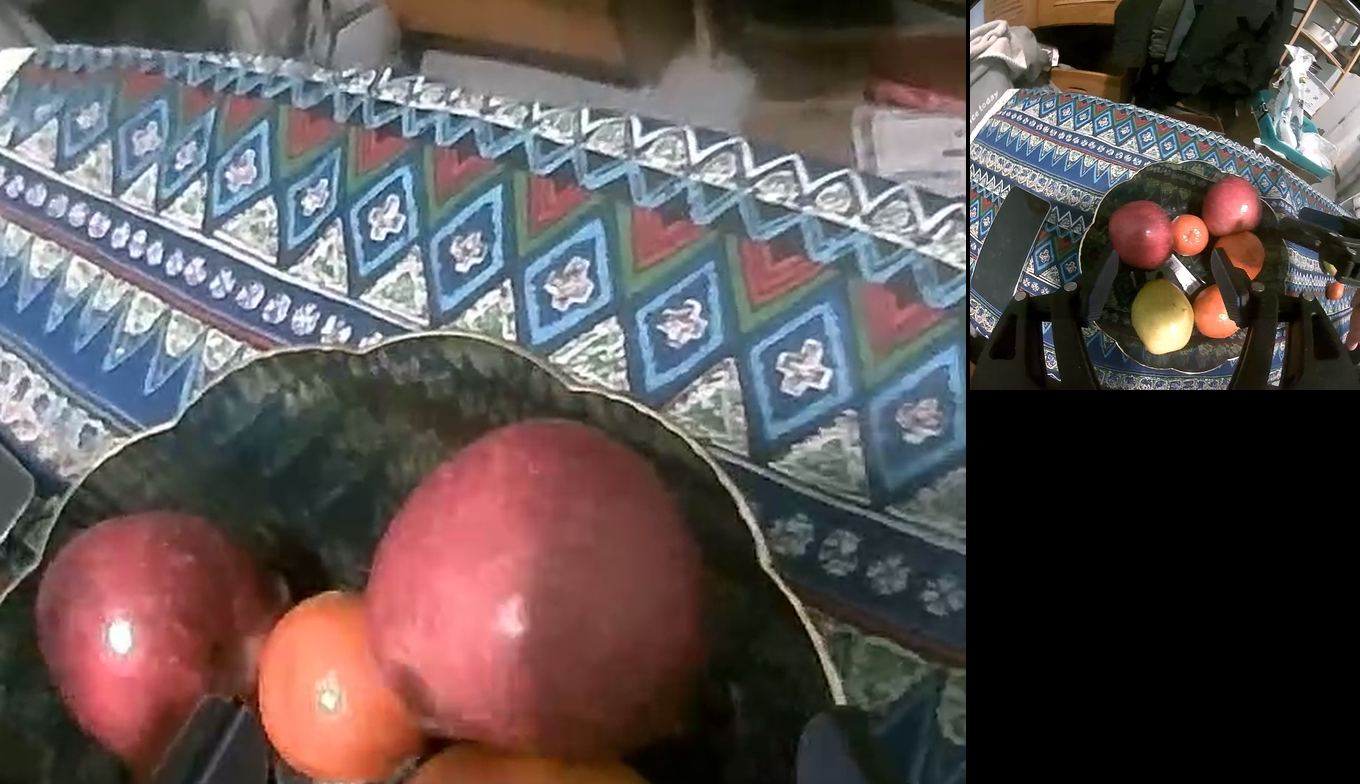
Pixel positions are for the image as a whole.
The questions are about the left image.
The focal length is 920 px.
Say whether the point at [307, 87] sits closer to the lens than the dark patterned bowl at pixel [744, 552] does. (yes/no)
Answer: no
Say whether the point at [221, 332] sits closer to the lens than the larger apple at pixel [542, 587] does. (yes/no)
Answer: no
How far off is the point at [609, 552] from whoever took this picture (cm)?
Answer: 15.9 cm
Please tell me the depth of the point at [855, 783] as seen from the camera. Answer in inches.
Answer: 3.5 in
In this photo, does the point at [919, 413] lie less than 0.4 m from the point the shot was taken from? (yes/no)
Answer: yes
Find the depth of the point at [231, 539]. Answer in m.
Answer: 0.225 m
